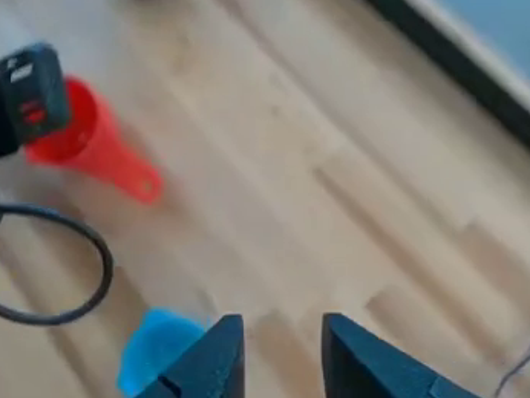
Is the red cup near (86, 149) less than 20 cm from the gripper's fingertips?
no
